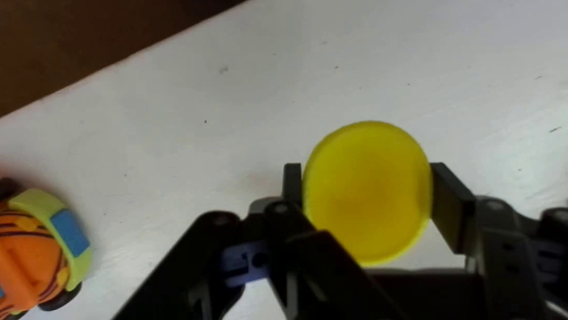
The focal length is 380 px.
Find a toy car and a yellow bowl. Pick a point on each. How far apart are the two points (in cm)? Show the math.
Toy car: at (18, 257), depth ≈ 22.8 cm
Yellow bowl: at (367, 189), depth ≈ 16.3 cm
Gap in the image plane ≈ 20.2 cm
Depth gap = 22.8 - 16.3 = 6.5 cm
Total distance = √(gap in the image plane² + depth gap²) = √(20.2² + 6.5²) = 21.2 cm
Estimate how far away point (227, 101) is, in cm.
24.9
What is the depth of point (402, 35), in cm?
23.3
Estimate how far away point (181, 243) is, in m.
0.106
